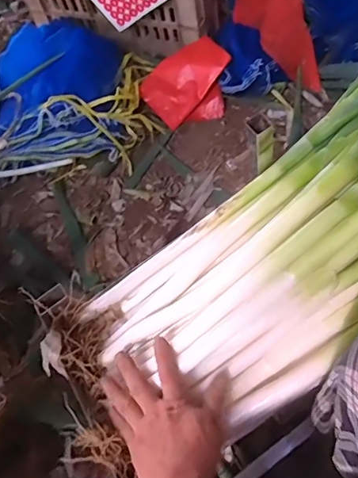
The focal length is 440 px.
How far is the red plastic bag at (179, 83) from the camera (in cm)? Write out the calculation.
Endpoints: (157, 116), (227, 52)
Physical size ≈ 22.7 cm
Size in the image = √((227 − 157)² + (116 − 52)²) = 95 px
Distance from the camera = focal length × physical size ÷ size in the image = 440 × 22.7 ÷ 95 = 105.1 cm
